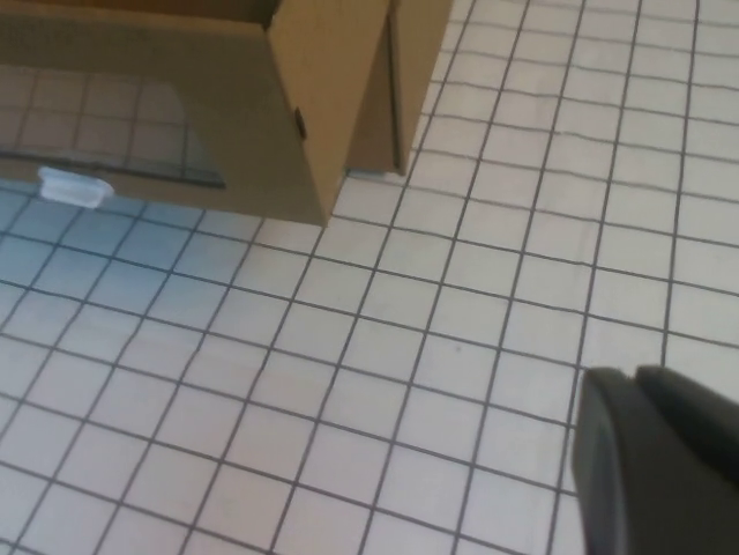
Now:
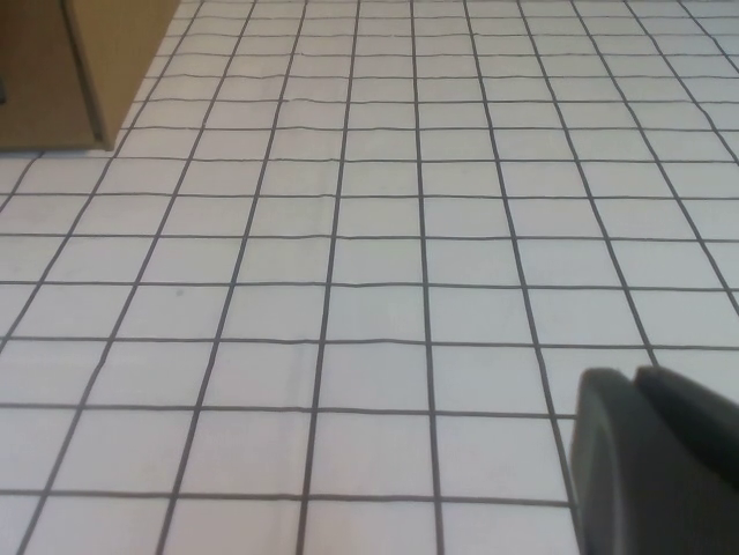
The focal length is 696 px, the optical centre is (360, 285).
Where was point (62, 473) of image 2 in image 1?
[383, 495]
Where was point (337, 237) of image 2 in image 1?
[589, 315]
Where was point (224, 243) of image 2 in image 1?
[493, 302]
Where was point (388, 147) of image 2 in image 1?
[648, 211]
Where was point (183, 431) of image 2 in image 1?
[461, 483]
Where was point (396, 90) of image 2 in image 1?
[665, 133]
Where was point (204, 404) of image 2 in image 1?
[477, 462]
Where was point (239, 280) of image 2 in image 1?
[505, 346]
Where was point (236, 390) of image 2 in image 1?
[500, 455]
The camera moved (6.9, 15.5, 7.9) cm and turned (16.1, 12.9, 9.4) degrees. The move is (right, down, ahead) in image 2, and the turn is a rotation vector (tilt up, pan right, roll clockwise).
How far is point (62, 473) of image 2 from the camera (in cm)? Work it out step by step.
Same point in image 1: (383, 495)
Lens distortion: small
With the camera's turn undone = (383, 495) rotated by (-16.1, -12.9, -9.4) degrees = (274, 746)
Shift in y = 746 - 473 = 273 px
Pixels from centre = 746 - 285 = 461 px
Depth = (focal length × move down - pixels from centre × move ahead) / shift = (696 × 15.5 - 461 × 7.9) / 273 = (10788 - 3641.9) / 273 = 7146.1 / 273 = 26.2 cm
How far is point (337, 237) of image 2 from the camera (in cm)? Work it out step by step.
Same point in image 1: (589, 315)
Lens distortion: small
With the camera's turn undone = (589, 315) rotated by (-16.1, -12.9, -9.4) degrees = (449, 486)
Shift in y = 486 - 237 = 249 px
Pixels from centre = 486 - 285 = 201 px
Depth = (focal length × move down - pixels from centre × move ahead) / shift = (696 × 15.5 - 201 × 7.9) / 249 = (10788 - 1587.9) / 249 = 9200.1 / 249 = 36.9 cm
